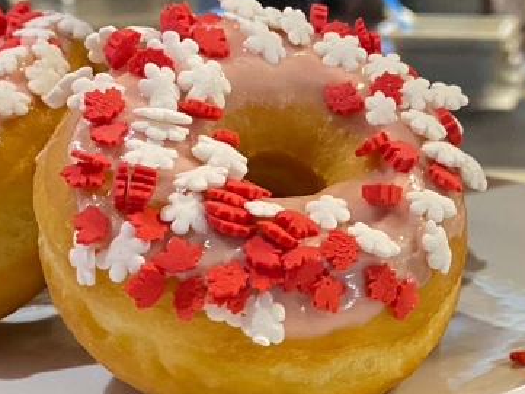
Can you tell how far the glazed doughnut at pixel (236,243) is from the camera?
The estimated depth of the glazed doughnut at pixel (236,243) from the camera is 25 cm.

